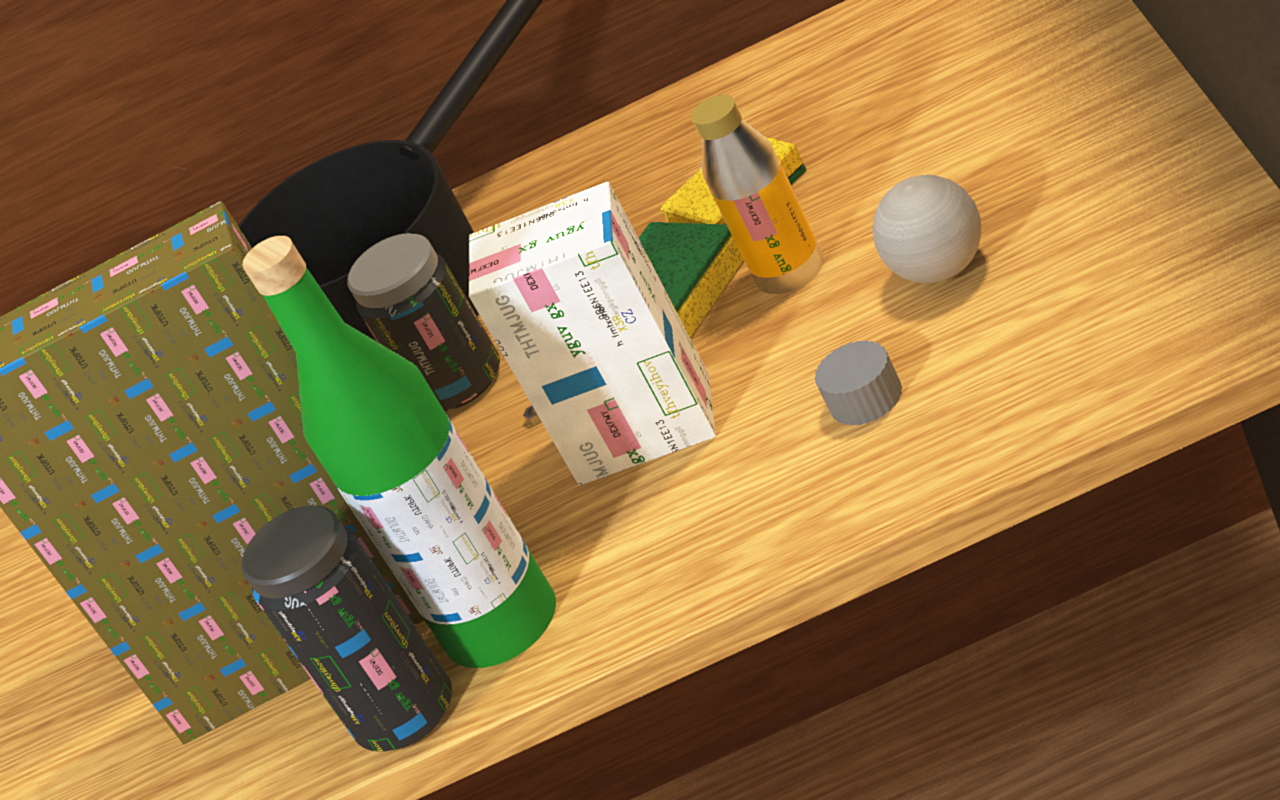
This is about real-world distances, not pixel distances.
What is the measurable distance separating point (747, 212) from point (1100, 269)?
0.231m

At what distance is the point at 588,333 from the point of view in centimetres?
159.3

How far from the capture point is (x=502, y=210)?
6.408 feet

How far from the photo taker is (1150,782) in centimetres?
230.2

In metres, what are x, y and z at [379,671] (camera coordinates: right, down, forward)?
(-0.150, 0.157, 1.508)

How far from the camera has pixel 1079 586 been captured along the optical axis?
2.499m

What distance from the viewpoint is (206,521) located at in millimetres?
1550

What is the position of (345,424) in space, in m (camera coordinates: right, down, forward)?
(-0.165, 0.014, 1.460)

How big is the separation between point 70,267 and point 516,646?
2.317ft

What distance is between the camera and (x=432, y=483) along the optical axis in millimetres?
1491

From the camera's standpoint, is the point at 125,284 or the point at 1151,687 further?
the point at 1151,687

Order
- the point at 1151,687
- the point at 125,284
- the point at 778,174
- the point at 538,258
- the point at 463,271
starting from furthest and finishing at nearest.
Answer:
the point at 1151,687
the point at 463,271
the point at 778,174
the point at 538,258
the point at 125,284

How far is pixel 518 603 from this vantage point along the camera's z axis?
61.26 inches

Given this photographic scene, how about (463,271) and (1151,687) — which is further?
(1151,687)

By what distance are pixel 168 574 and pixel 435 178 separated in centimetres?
40.0

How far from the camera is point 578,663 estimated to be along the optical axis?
154.3cm

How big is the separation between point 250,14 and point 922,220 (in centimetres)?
63.6
